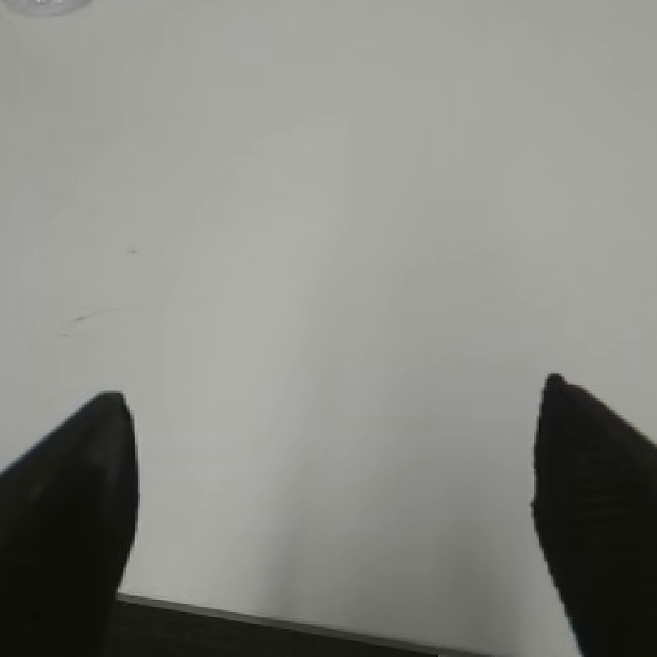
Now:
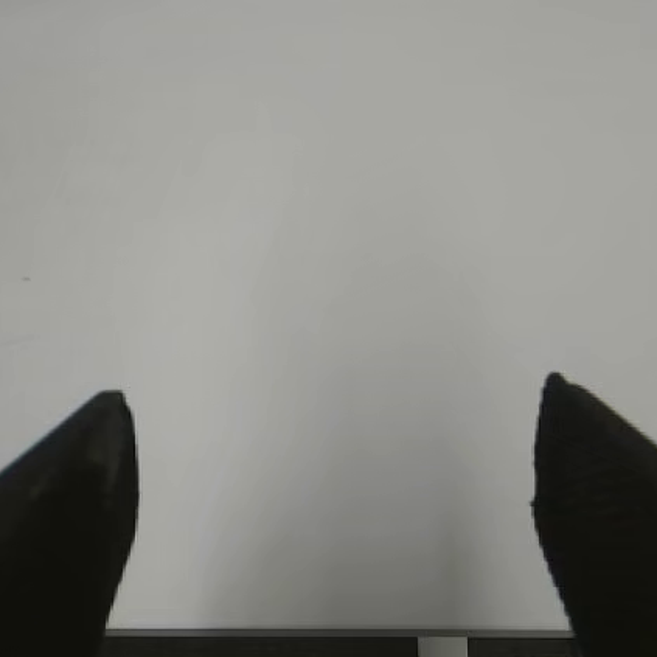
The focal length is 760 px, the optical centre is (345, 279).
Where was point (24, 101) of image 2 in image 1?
[140, 81]
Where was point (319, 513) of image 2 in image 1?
[362, 516]
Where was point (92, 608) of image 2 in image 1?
on the gripper
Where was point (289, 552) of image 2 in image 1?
[329, 548]
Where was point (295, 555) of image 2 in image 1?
[334, 552]
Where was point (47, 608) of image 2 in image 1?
on the gripper
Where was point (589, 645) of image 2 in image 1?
on the gripper
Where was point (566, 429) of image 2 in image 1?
on the gripper
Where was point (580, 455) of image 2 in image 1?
on the gripper
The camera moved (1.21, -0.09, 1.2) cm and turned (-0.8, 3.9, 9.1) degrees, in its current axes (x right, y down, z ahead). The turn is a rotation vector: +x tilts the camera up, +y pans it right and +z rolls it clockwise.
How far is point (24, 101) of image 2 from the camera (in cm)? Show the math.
Same point in image 1: (140, 81)
Lens distortion: small
Corrected for the turn = (140, 81) rotated by (0.8, -3.9, -9.1) degrees = (52, 105)
Shift in x = 52 - 24 = 28 px
Pixels from centre = 52 - 345 = -293 px
Depth = (focal length × move right - pixels from centre × move ahead) / shift = (760 × 1.21 - (-293) × 1.2) / 28 = (919.6 - (-351.6)) / 28 = 1271.2 / 28 = 45.4 cm
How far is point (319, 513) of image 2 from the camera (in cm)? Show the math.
Same point in image 1: (362, 516)
Lens distortion: small
Corrected for the turn = (362, 516) rotated by (0.8, -3.9, -9.1) degrees = (347, 503)
Shift in x = 347 - 319 = 28 px
Pixels from centre = 347 - 345 = 2 px
Depth = (focal length × move right - pixels from centre × move ahead) / shift = (760 × 1.21 - 2 × 1.2) / 28 = (919.6 - 2.4) / 28 = 917.2 / 28 = 32.8 cm
